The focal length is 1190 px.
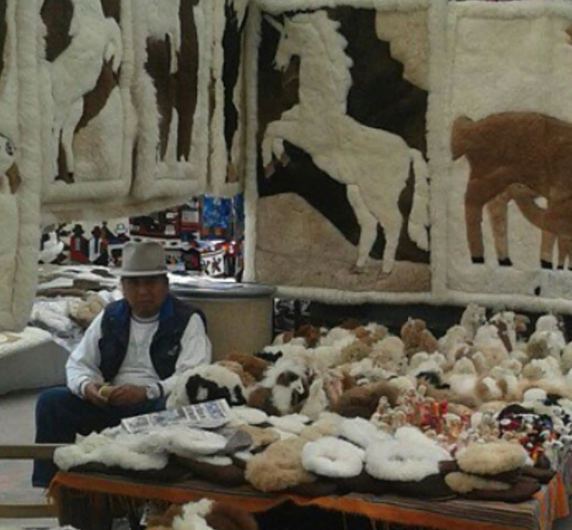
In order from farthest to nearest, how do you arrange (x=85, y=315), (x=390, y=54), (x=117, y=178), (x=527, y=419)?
(x=85, y=315) > (x=390, y=54) > (x=527, y=419) > (x=117, y=178)

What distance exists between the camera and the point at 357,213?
17.5 feet

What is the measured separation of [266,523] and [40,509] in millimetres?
813

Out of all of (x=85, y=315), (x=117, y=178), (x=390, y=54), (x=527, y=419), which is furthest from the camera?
(x=85, y=315)

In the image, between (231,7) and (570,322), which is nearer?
(231,7)

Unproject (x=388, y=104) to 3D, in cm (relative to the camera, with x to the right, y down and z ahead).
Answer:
(44, -69, 522)

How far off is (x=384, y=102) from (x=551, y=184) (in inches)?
31.8

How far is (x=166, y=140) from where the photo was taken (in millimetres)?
4044

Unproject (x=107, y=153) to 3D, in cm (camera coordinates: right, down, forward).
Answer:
(-52, -32, 360)

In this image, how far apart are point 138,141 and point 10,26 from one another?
3.01ft

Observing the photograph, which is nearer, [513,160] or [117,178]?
[117,178]

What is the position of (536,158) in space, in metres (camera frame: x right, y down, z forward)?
(1.06, -0.46, 5.06)

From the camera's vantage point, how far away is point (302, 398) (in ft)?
15.6

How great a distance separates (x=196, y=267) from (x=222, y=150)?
18.4 ft

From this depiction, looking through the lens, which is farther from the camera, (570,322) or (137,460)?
(570,322)

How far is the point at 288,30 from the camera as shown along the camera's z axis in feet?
17.1

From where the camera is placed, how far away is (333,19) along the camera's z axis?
17.1 feet

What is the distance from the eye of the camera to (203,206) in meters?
9.69

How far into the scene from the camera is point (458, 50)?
5110mm

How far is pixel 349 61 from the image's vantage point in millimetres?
5233

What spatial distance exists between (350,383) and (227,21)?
1528mm

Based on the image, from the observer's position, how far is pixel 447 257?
5.26m

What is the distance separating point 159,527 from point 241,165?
292 centimetres
